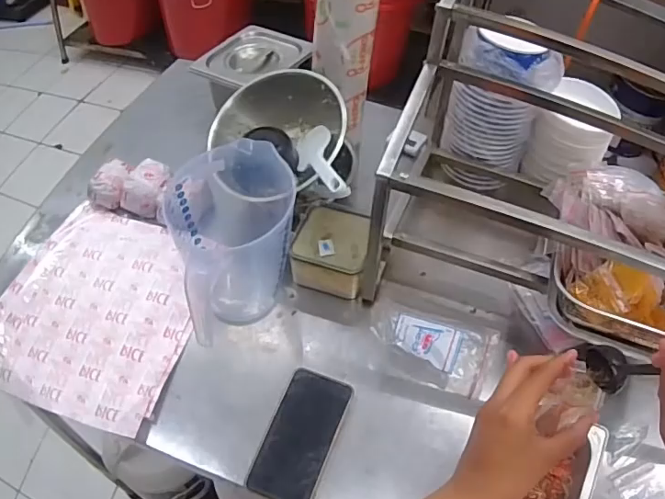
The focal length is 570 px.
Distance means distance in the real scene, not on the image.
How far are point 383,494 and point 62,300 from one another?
0.507m

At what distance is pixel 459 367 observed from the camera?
66.0cm

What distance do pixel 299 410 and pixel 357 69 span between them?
47.7 cm

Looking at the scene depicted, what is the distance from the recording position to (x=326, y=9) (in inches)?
28.40

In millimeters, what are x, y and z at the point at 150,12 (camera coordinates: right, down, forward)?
(-886, -1083, 2343)

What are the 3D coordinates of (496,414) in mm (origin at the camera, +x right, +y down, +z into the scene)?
(120, 122, 393)

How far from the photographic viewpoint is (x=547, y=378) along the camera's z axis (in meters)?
0.402

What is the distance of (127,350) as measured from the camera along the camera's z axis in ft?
2.248

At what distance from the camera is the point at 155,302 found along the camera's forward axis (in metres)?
0.728

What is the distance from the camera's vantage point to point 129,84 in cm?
241.4

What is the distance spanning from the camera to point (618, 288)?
611 millimetres

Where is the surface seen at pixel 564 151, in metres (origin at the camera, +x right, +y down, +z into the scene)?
(0.330, -0.151, 0.769)

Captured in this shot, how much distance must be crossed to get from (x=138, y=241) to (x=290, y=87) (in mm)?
309

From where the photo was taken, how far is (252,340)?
0.702 meters

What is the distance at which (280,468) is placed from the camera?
1.886 ft
